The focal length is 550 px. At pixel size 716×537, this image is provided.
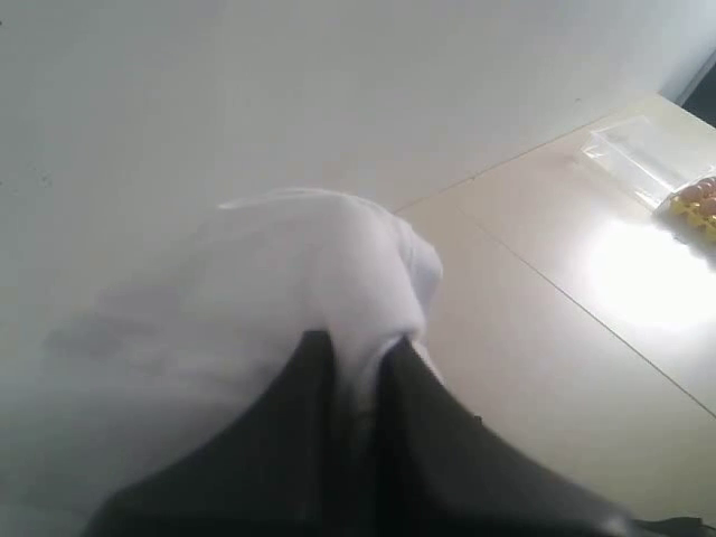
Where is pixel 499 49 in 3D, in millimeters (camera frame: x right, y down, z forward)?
(213, -288, 823)

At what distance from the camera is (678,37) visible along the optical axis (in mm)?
1515

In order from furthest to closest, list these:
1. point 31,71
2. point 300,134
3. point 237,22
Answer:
point 300,134 > point 237,22 > point 31,71

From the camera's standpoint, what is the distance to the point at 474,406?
730mm

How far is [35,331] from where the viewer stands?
0.535 m

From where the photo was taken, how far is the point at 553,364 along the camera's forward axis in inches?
32.46

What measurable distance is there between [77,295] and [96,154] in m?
0.167

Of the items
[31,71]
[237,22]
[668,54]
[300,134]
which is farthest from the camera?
[668,54]

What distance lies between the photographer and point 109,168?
46.4 centimetres

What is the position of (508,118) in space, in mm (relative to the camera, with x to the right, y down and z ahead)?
(286, -236, 1037)

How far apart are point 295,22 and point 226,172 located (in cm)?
16.6

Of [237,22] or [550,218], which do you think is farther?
[550,218]

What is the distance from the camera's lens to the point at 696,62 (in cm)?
189.5

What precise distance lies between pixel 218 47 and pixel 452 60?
0.385 metres

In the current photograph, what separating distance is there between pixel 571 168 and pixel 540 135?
0.109 meters

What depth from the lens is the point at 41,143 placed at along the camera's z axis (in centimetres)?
40.6

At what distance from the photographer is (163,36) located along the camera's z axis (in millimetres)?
417

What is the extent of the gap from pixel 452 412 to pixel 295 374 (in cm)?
3.0

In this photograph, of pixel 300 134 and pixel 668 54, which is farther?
pixel 668 54

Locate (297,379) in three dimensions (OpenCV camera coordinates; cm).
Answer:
(-1.1, 2.4, 9.9)

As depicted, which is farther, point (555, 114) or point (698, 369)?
point (555, 114)

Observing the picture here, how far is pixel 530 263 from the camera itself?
98.1 centimetres

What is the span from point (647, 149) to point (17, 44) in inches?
59.67
